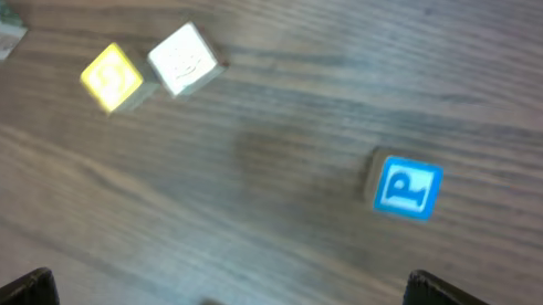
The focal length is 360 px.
Which is nearer to the fingers' tips: the blue-lettered cream block seen at x=404, y=181 or the yellow block seen at x=112, y=80? -> blue-lettered cream block
